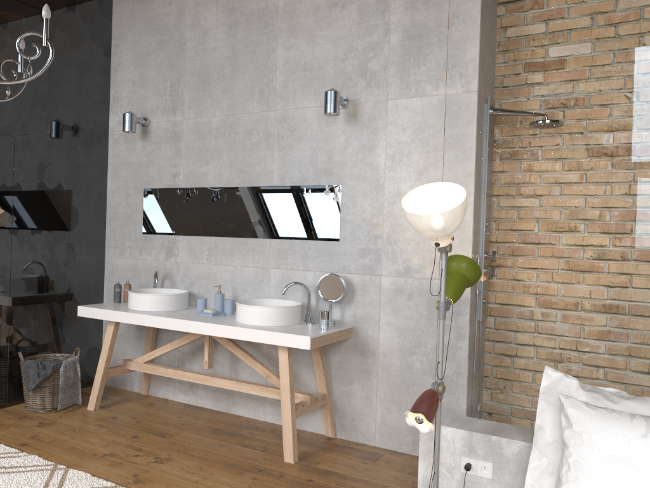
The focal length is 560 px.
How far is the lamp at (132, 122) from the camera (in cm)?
456.3
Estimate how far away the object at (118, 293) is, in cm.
442.4
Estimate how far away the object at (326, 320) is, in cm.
351.6
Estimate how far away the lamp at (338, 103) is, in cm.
367.3
